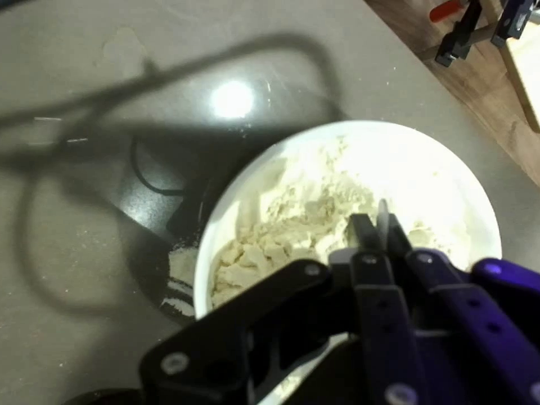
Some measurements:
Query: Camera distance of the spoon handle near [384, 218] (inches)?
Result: 6.3
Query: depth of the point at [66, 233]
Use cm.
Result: 25.1
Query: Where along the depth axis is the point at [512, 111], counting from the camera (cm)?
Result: 131.8
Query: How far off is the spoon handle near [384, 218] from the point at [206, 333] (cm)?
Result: 9.1
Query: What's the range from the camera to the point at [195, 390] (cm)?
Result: 8.4
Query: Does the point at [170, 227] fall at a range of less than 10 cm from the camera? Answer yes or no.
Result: no
